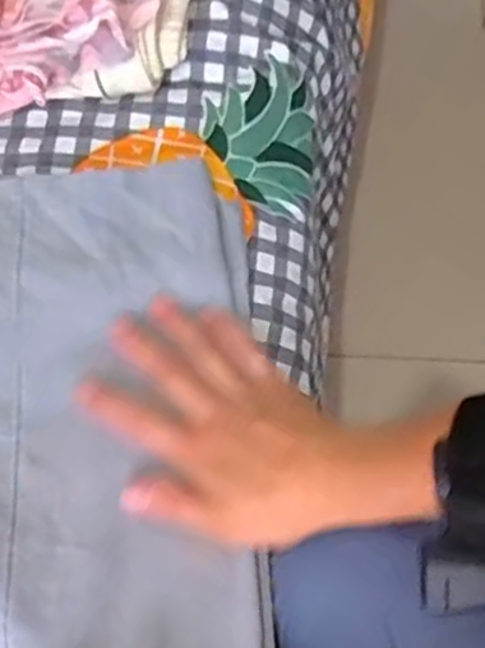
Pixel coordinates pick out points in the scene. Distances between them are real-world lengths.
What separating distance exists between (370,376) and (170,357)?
19.76 inches

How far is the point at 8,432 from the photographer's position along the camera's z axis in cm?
44.7

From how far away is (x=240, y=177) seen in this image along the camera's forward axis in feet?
1.76

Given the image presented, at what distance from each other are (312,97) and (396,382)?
412mm

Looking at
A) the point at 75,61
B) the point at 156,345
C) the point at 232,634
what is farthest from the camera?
the point at 75,61

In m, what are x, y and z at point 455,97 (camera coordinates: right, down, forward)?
(0.318, -0.332, 1.264)

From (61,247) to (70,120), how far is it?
0.327 feet

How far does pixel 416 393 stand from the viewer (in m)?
0.92

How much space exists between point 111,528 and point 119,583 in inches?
1.19

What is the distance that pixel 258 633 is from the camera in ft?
1.36

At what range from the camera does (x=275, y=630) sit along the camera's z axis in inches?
16.51

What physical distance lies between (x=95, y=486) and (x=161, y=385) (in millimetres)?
68

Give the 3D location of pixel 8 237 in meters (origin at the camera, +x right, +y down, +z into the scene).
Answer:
(-0.140, -0.051, 0.491)

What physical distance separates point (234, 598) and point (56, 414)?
0.14m

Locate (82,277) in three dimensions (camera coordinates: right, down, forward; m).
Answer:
(-0.095, -0.026, 0.482)

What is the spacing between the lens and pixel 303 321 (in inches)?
20.41

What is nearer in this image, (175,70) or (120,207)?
(120,207)

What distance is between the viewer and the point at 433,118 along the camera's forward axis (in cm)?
126.7

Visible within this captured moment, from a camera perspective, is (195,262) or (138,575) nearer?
(138,575)

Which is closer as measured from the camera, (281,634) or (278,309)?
(281,634)

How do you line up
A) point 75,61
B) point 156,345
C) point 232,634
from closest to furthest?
point 232,634 → point 156,345 → point 75,61

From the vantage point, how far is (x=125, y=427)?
0.45m

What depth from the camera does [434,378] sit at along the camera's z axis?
920mm
